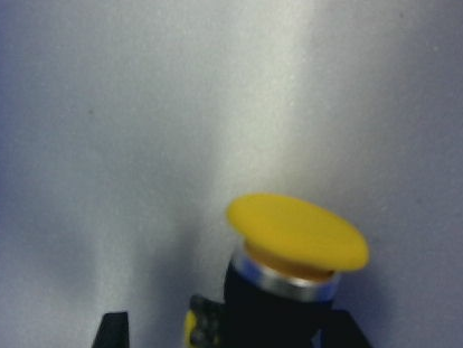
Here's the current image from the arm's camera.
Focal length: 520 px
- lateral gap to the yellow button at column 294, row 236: 2 cm right
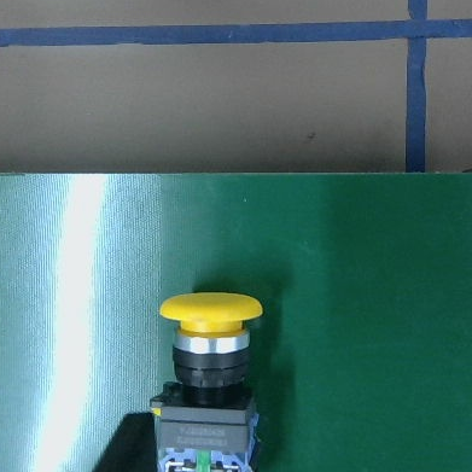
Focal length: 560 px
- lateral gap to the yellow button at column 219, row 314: 4 cm left
